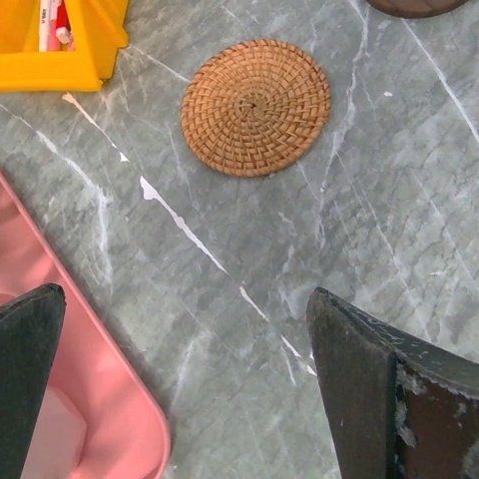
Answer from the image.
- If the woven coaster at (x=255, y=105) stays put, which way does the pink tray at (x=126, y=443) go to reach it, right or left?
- Right
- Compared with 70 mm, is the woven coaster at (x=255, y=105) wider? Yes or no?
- Yes
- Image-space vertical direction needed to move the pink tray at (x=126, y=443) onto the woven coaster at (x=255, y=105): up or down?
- Up
